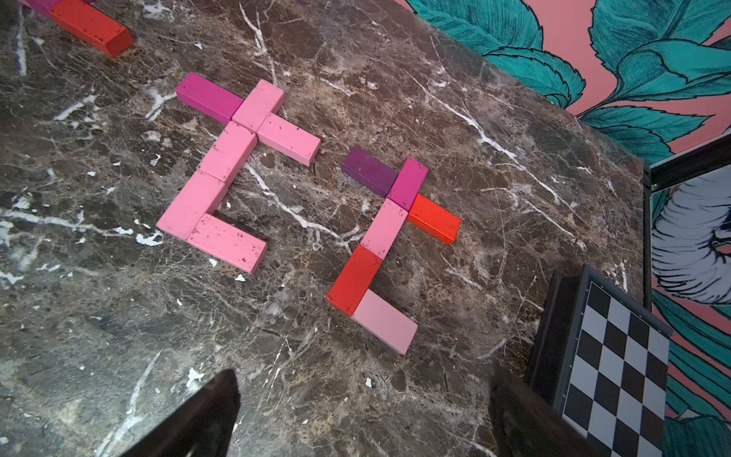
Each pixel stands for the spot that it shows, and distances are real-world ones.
range the point at 408,122 to the point at 401,428:
32 cm
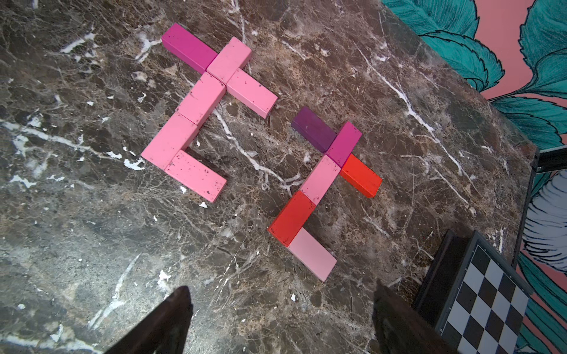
range the point at 155,80 to the point at 362,275:
35 cm
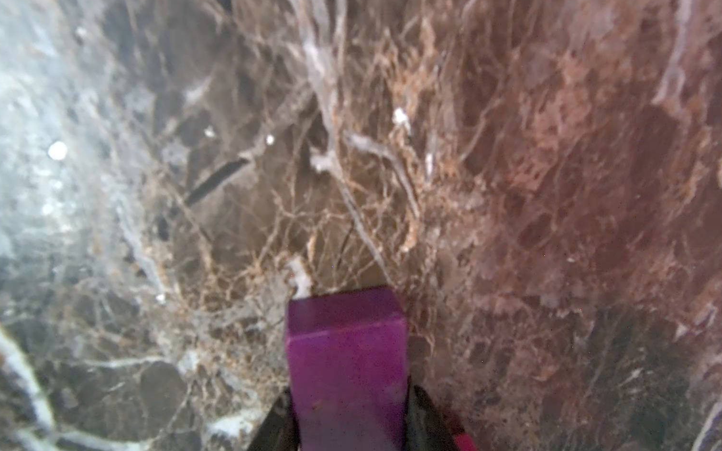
range the point at 301,62 to the point at 87,427:
11 cm
